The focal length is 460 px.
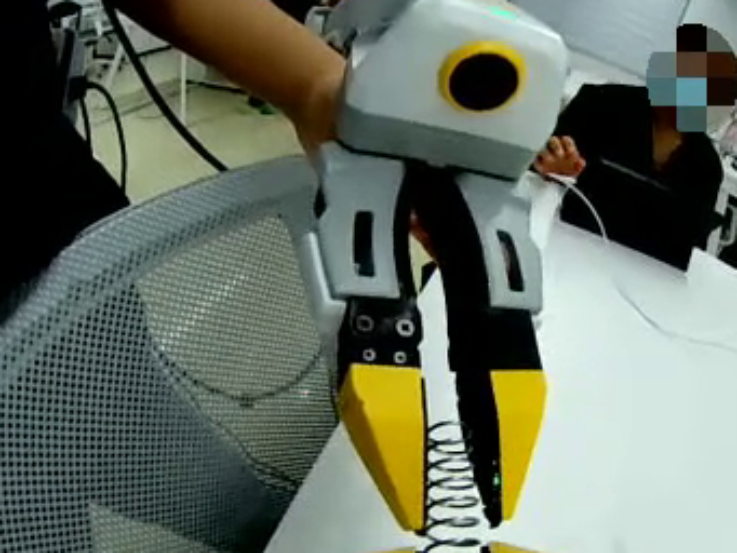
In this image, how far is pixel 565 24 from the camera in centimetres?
377.4

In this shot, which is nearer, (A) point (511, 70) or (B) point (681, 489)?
(A) point (511, 70)

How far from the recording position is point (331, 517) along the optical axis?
0.802 ft

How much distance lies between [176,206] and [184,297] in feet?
0.17

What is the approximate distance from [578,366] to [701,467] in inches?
6.06

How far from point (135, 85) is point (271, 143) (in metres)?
2.15

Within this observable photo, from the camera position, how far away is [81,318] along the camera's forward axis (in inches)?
7.61

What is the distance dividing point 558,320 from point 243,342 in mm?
313

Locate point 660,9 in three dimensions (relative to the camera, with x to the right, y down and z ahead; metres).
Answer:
(2.628, -2.770, 3.227)

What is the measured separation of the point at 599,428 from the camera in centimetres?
32.4

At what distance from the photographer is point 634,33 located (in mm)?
3481

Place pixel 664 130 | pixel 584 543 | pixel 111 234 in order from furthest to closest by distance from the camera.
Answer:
pixel 664 130
pixel 584 543
pixel 111 234

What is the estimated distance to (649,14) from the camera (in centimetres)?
330.9

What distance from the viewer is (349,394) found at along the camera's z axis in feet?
0.42

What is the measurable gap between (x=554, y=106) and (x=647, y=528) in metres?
0.30

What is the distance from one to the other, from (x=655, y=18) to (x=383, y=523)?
490.7 cm

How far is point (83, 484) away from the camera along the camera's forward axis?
192 millimetres

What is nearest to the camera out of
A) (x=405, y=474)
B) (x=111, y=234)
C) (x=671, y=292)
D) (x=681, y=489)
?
(x=405, y=474)

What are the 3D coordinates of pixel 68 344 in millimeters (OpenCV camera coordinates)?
(-150, 27, 188)

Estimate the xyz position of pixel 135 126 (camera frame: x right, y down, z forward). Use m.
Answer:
(-1.688, -1.091, 2.822)

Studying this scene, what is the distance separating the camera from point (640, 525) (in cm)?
24.9

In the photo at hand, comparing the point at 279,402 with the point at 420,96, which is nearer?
the point at 420,96

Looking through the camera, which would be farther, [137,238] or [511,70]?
[137,238]
